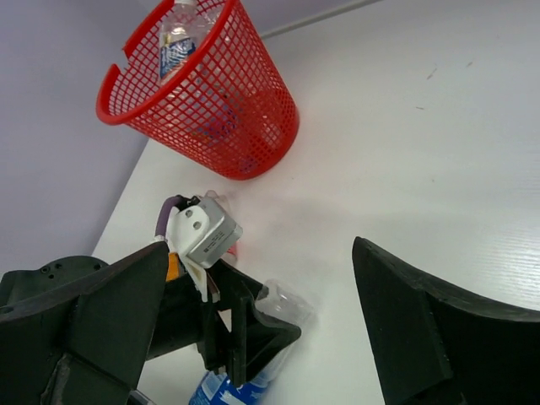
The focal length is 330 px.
**I want to know how far the spot at [167, 131] is from the spot at [207, 383]. In m, please.**
0.295 meters

**Judging from the image, how far is the spot at [195, 53] from the spot at [413, 306] (m)?**
0.334 meters

**How do the spot at [195, 53] and the spot at [229, 359] compare, which is closer to the camera?**
the spot at [229, 359]

